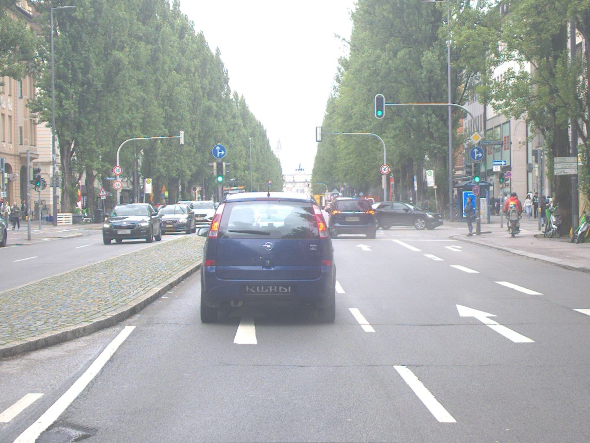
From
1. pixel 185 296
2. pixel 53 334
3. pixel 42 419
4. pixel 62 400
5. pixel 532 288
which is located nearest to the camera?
pixel 42 419

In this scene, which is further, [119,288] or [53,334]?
[119,288]

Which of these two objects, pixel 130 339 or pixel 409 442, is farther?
pixel 130 339

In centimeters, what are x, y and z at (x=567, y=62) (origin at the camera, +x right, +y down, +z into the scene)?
(1039, -601, 4816)

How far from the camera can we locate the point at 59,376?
1103 centimetres

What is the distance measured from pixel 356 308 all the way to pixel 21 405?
29.5 ft

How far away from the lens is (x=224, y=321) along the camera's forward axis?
15021 millimetres

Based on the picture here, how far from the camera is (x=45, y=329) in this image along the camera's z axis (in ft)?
45.0

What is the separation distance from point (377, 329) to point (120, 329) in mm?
3048

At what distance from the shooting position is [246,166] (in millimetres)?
54604

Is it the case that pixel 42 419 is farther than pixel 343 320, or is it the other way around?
pixel 343 320

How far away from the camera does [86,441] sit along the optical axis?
8.22 metres

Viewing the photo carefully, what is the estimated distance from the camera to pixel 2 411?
9083 mm

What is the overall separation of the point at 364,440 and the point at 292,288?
6.60 meters

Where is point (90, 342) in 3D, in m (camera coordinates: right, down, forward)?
(-2.19, 1.29, 13.61)

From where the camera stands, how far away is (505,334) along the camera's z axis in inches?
568

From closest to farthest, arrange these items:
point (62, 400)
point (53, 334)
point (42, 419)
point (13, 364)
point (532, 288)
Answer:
point (42, 419) → point (62, 400) → point (13, 364) → point (53, 334) → point (532, 288)

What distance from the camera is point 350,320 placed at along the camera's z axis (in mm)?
16097

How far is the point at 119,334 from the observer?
566 inches

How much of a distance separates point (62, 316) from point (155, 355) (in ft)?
9.04

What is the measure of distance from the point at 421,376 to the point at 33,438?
4.12 m

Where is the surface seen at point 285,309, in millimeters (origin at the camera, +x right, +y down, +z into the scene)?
(-110, 1056, 15292)

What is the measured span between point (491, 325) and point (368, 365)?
12.9ft
